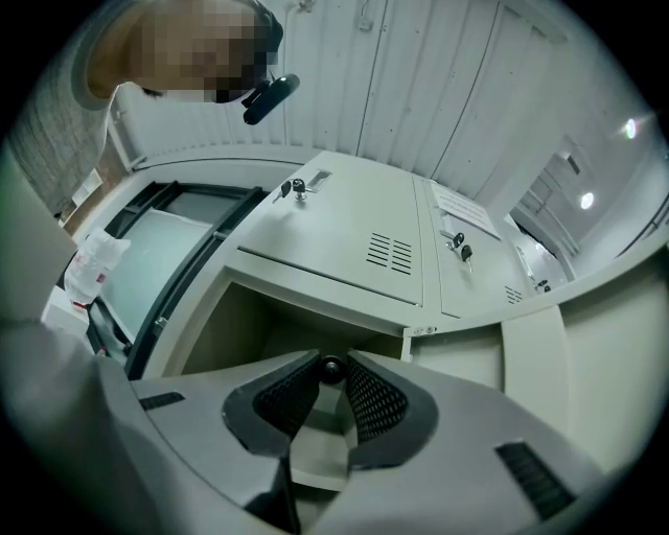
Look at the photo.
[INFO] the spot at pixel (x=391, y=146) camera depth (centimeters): 115
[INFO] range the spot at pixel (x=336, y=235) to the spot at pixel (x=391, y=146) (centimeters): 147
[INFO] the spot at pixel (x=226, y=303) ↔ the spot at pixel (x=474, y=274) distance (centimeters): 44
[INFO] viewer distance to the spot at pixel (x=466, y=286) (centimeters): 21
